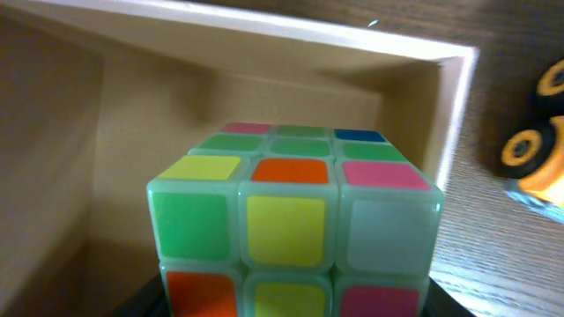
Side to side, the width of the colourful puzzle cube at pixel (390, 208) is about 1.8 cm.
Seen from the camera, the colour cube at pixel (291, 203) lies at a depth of 5.3 cm.
